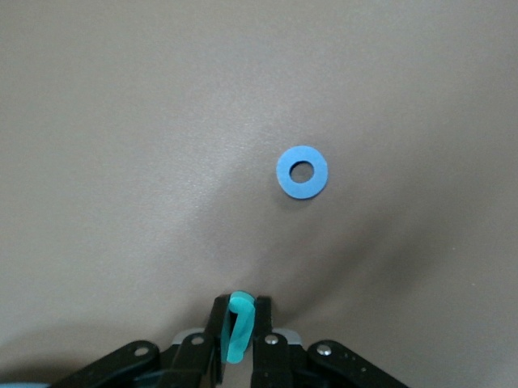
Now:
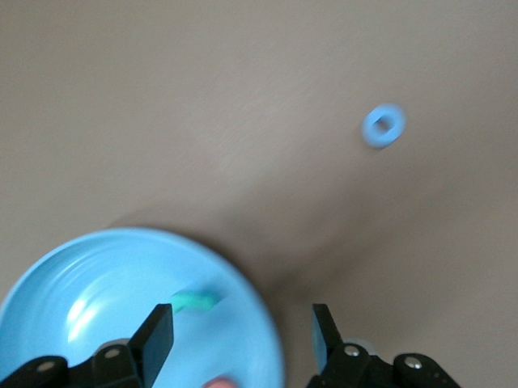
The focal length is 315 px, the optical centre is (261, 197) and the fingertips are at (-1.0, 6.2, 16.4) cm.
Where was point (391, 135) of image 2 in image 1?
[314, 185]
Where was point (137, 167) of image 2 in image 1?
out of view
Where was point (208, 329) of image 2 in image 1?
out of view
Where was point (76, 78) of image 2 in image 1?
out of view
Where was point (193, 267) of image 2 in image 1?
out of view
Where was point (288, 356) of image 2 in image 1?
out of view
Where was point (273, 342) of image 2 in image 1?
out of view
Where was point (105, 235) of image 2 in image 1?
out of view
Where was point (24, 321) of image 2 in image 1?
out of view
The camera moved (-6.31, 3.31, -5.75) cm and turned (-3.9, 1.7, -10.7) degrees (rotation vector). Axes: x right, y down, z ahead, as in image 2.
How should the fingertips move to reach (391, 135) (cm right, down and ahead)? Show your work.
Same point in image 1: (314, 185)
Lens distortion: small
With the camera's turn undone = (314, 185) rotated by (3.9, -1.7, 10.7) degrees = (308, 173)
Parallax in x = 308 - 391 = -83 px
Pixels from centre = 308 - 261 = 47 px
Depth = (focal length * move right - pixels from centre * move ahead) / parallax = (315 * (-6.31) - 47 * (-5.75)) / (-83) = (-1987.65 - (-270.25)) / (-83) = -1717.4 / (-83) = 20.7 cm
Right of the camera = (x - centre x) * depth / focal length = (391 - 261) * 20.7 / 315 = 8.5 cm
Down from the camera = (y - centre y) * depth / focal length = (135 - 197) * 20.7 / 315 = -4.1 cm
Offset = (right, down, depth) - fingertips = (8.5, -4.1, 20.7) - (-1.0, 6.2, 16.4) = (9.5, -10.3, 4.3) cm
Would closing now pinch that exact spot? no
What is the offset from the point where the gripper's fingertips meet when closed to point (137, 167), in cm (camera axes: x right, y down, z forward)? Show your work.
Same point in image 1: out of view, so can't triangulate
Depth: about 22.4 cm
Right of the camera = (x - centre x) * depth / focal length = (137 - 261) * 22.4 / 315 = -8.8 cm
Down from the camera = (y - centre y) * depth / focal length = (167 - 197) * 22.4 / 315 = -2.1 cm
Offset = (right, down, depth) - fingertips = (-8.8, -2.1, 22.4) - (-1.0, 6.2, 16.4) = (-7.8, -8.3, 6.0) cm
Would closing now pinch that exact spot? no
